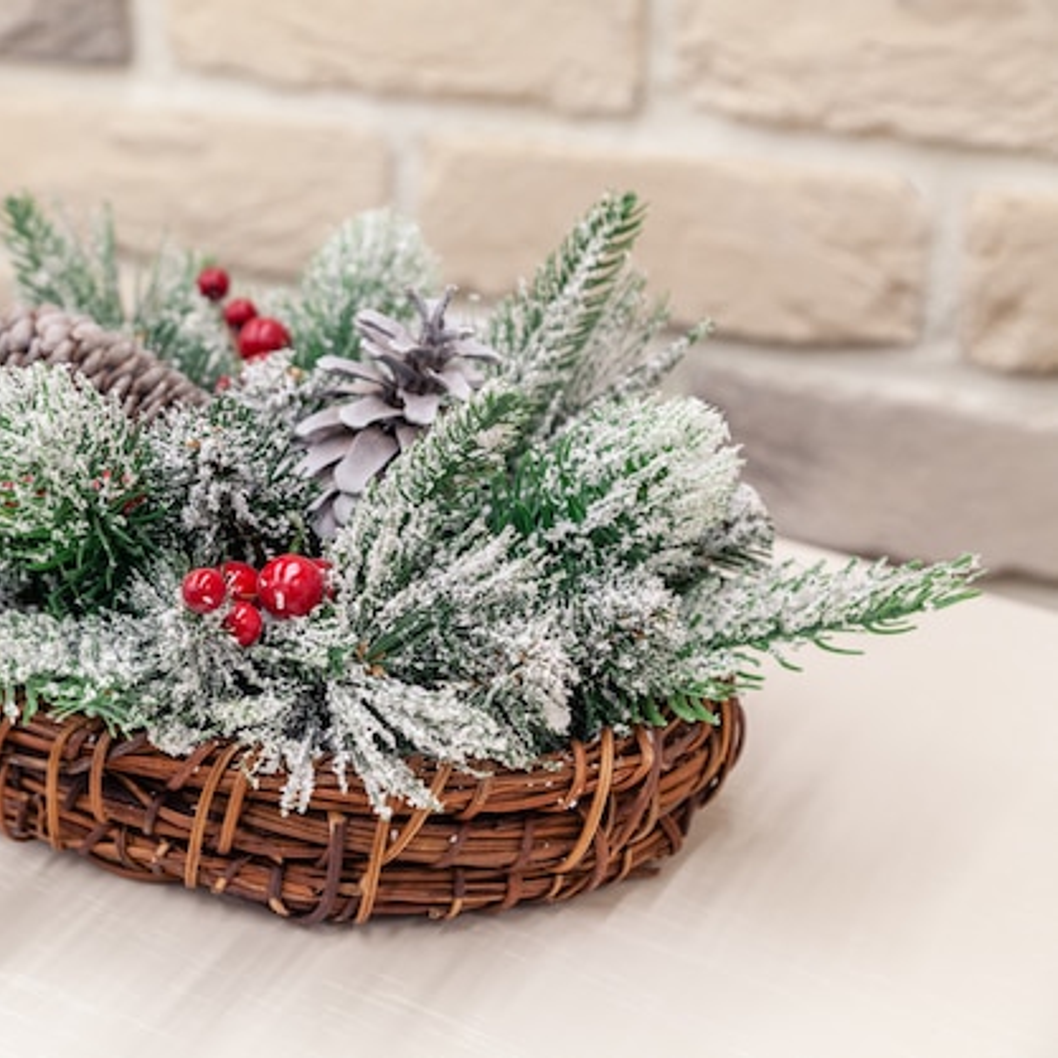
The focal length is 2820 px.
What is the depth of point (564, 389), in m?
0.893
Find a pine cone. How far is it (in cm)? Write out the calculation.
Position in the image: (384, 402)
Edge pixels: (310, 513), (455, 287)
Apparent size = sqrt((455 - 310)**2 + (513 - 287)**2) = 269 px
Actual size ~ 8.0 cm
Distance = focal length * actual size / apparent size = 2820 * 8.0 / 269 = 83.9 cm
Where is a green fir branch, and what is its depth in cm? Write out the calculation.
Position in the image: (820, 605)
Edge pixels: (688, 625), (978, 574)
Apparent size = sqrt((978 - 688)**2 + (625 - 574)**2) = 294 px
Actual size ~ 8.4 cm
Distance = focal length * actual size / apparent size = 2820 * 8.4 / 294 = 80.6 cm
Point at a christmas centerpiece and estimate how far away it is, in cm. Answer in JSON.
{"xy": [265, 561], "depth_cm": 84.5}
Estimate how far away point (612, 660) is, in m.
0.794
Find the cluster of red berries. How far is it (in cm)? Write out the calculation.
Position in the image: (254, 592)
Edge pixels: (181, 600), (323, 584)
Apparent size = sqrt((323 - 181)**2 + (600 - 584)**2) = 143 px
Actual size ~ 4.0 cm
Distance = focal length * actual size / apparent size = 2820 * 4.0 / 143 = 78.9 cm
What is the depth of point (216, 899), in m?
0.829
